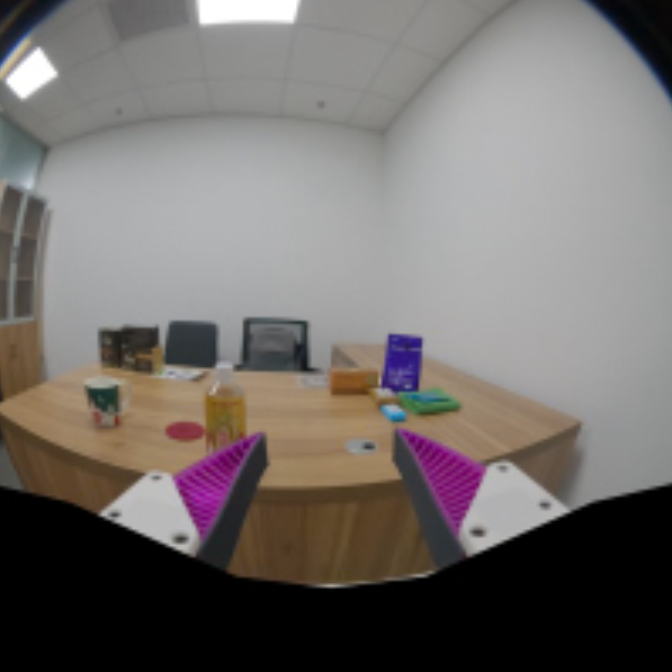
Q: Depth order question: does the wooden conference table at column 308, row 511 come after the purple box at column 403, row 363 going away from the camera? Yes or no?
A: No.
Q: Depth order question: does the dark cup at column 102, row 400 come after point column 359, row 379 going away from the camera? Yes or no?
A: No.
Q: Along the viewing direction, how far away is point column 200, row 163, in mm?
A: Roughly 1833 mm.
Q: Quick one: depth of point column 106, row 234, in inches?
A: Approximately 67 in.
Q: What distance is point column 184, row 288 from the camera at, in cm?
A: Roughly 192 cm.
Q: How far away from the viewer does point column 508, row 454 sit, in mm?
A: About 510 mm.
